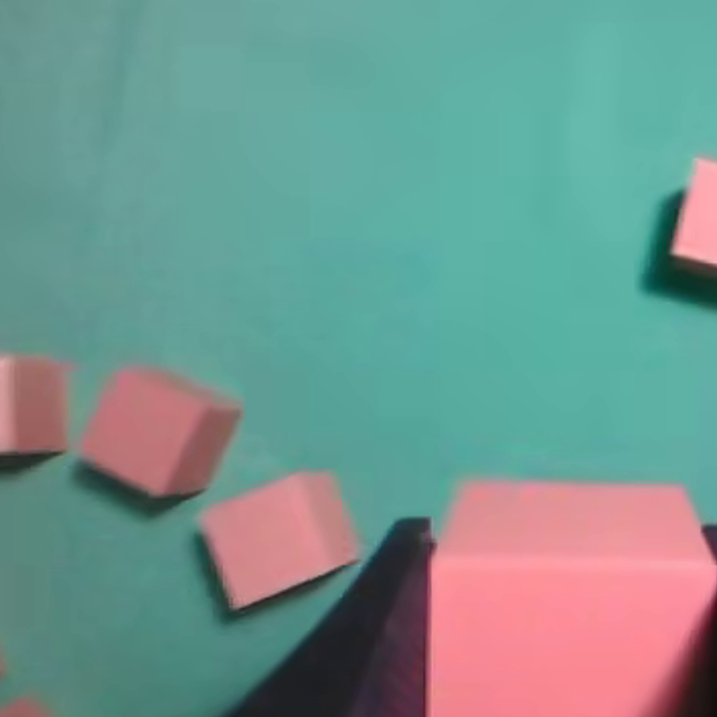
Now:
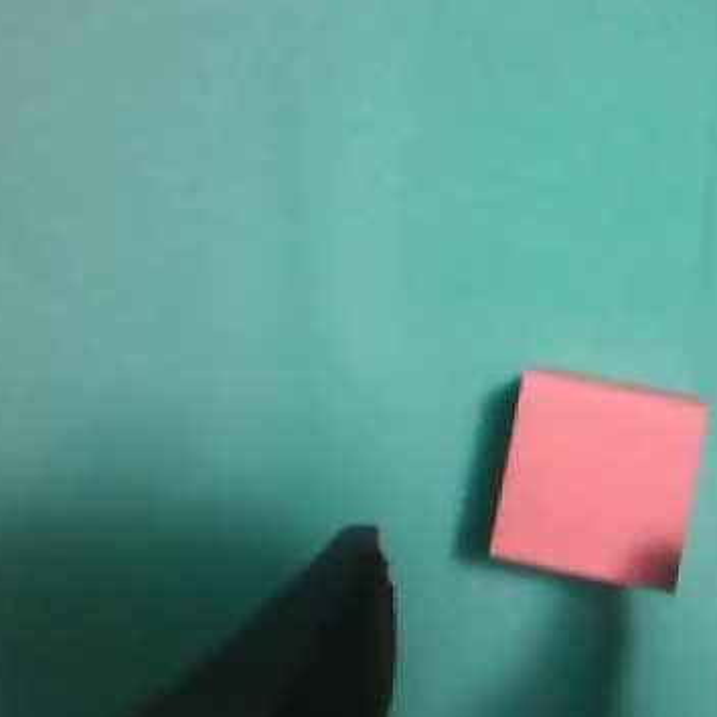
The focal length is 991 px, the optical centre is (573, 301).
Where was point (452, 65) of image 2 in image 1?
[661, 4]
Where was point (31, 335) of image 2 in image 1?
[395, 143]
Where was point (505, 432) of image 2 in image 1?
[676, 218]
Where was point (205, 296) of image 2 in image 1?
[500, 128]
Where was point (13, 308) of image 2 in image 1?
[385, 127]
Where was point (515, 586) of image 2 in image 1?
[675, 308]
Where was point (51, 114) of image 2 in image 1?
[417, 17]
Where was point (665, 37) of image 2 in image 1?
out of view
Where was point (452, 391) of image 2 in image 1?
[646, 192]
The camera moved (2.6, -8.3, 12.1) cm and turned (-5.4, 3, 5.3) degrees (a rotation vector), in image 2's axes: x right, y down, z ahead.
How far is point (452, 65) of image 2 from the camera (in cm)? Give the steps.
Same point in image 1: (661, 4)
Lens distortion: small
With the camera's turn undone = (661, 4) rotated by (5.4, -3, -5.3) degrees = (578, -105)
Disparity in y = -105 - 65 = -170 px
Pixels from centre = -105 - 301 = -406 px
Depth = (focal length × move down - pixels from centre × move ahead) / disparity = (991 × (-8.3) - (-406) × 12.1) / (-170) = (-8225.3 - (-4912.6)) / (-170) = -3312.7 / (-170) = 19.5 cm
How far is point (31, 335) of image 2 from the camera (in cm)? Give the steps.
Same point in image 1: (395, 143)
Lens distortion: small
With the camera's turn undone = (395, 143) rotated by (5.4, -3, -5.3) degrees = (318, 63)
Disparity in x = 318 - 31 = 287 px
Pixels from centre = 318 - 573 = -255 px
Depth = (focal length × move right - pixels from centre × move ahead) / disparity = (991 × 2.6 - (-255) × 12.1) / 287 = (2576.6 - (-3085.5)) / 287 = 5662.1 / 287 = 19.7 cm
